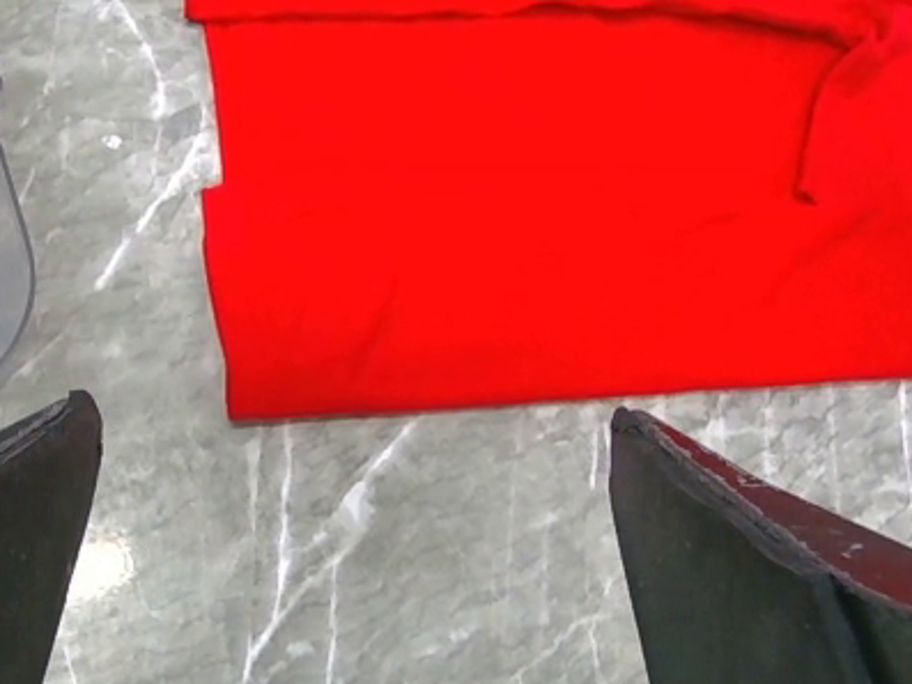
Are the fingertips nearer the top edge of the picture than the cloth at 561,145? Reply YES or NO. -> NO
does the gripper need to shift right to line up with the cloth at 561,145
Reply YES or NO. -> YES
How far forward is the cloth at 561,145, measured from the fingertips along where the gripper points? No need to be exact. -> 25 cm
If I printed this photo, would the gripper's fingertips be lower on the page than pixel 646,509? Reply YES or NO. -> NO
